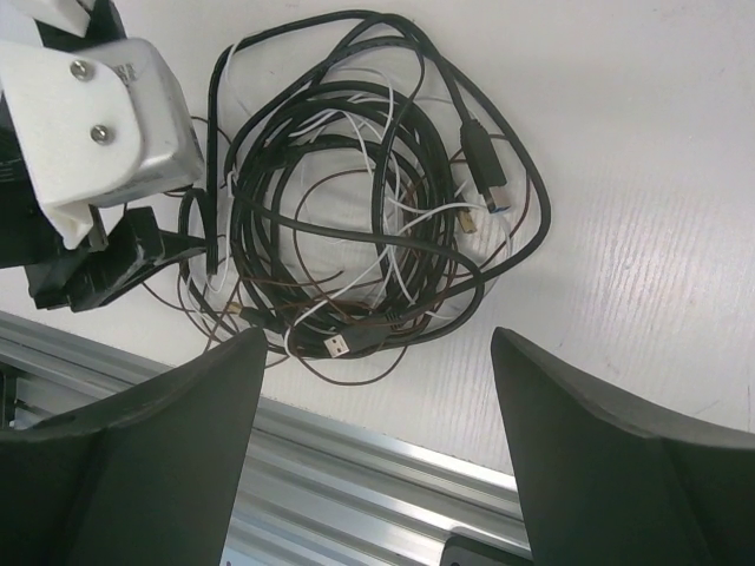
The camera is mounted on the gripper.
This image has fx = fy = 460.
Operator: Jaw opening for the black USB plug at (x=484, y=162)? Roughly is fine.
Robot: 15 mm
